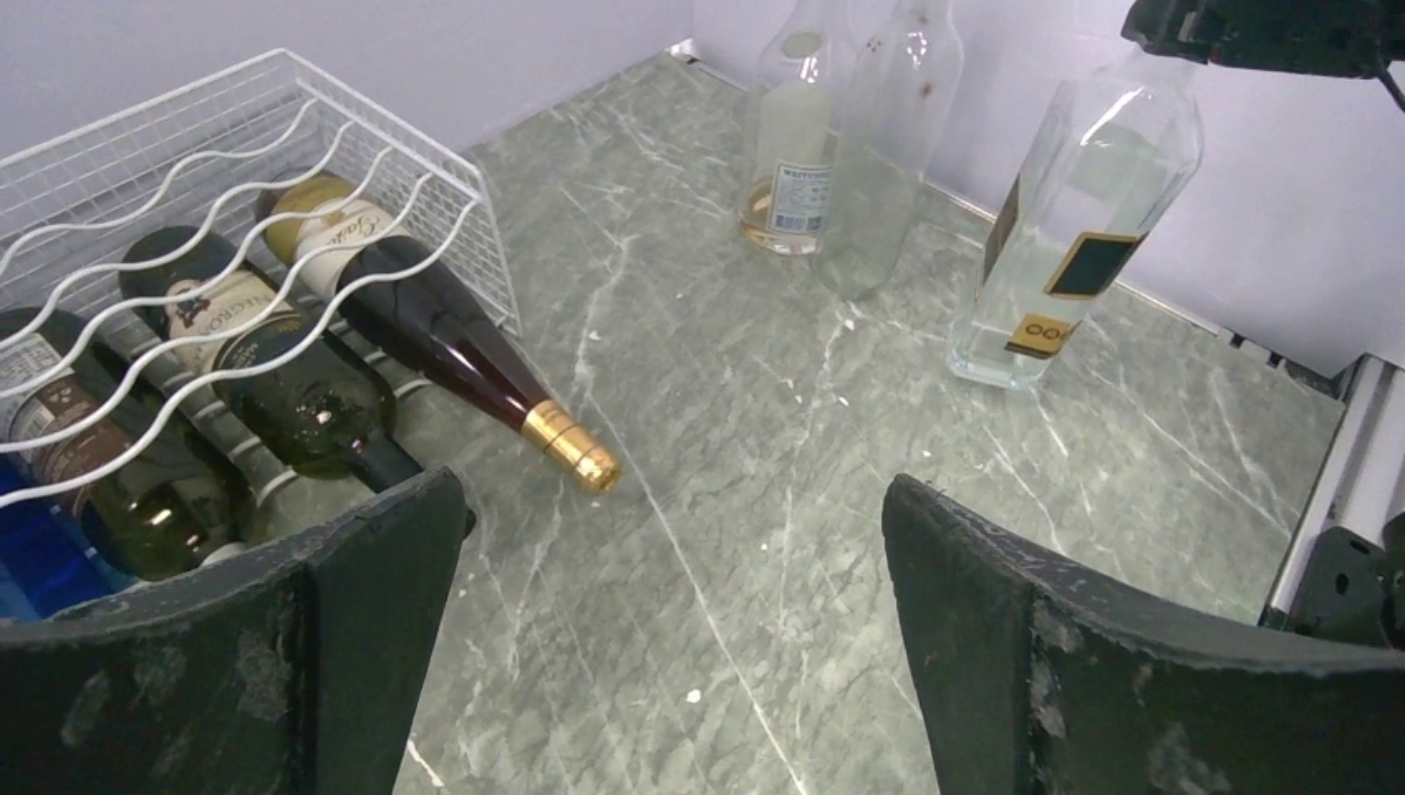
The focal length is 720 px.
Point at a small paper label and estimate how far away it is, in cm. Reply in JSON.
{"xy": [802, 181], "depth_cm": 54.4}
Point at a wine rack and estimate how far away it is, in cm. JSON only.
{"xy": [173, 164], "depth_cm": 45.4}
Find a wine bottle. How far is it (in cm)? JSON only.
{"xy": [416, 315], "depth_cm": 45.8}
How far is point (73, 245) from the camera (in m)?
0.43
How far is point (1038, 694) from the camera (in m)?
0.08
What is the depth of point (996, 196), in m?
0.68
